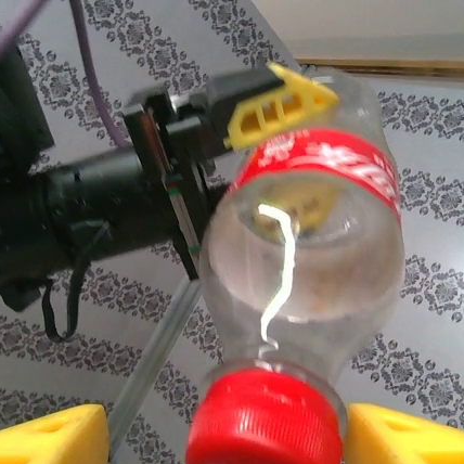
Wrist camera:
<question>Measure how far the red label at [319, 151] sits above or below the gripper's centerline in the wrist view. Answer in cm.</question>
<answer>4.5 cm up</answer>
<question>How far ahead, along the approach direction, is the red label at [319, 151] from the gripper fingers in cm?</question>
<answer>7.3 cm</answer>
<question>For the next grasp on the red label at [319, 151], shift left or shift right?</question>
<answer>Right</answer>
